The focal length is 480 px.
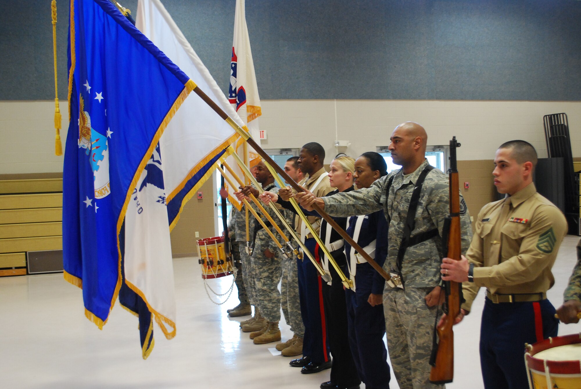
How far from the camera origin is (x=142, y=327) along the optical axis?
2.61 metres

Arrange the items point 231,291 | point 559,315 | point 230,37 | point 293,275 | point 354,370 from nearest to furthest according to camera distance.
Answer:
1. point 559,315
2. point 354,370
3. point 293,275
4. point 231,291
5. point 230,37

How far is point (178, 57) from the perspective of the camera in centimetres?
282

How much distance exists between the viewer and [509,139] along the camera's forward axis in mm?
11742

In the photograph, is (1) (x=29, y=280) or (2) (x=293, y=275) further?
(1) (x=29, y=280)

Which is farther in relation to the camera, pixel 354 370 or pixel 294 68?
pixel 294 68

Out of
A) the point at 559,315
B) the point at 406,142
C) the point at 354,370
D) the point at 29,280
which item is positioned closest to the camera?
the point at 559,315

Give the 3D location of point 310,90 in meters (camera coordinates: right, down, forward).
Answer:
(0.44, -2.26, 10.29)

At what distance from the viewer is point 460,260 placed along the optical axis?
181 centimetres

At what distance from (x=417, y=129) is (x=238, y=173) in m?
1.93

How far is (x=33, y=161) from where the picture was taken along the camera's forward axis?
9.19 m

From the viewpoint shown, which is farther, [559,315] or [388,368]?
[388,368]

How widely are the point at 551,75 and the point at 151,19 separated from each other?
11.5 metres

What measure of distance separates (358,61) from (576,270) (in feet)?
30.0

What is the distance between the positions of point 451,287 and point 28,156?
9.31 meters

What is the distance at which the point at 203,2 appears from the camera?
9.79 m

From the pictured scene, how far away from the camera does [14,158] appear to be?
9.11 metres

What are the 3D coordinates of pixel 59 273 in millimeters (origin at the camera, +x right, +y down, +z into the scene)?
(-4231, 1454, 8719)

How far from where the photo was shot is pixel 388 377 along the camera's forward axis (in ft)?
8.44

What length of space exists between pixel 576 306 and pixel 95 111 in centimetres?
238

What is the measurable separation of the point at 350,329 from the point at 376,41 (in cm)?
901

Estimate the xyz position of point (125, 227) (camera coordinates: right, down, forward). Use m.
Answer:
(-0.87, 0.17, 2.51)

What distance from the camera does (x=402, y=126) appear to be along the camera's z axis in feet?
7.38
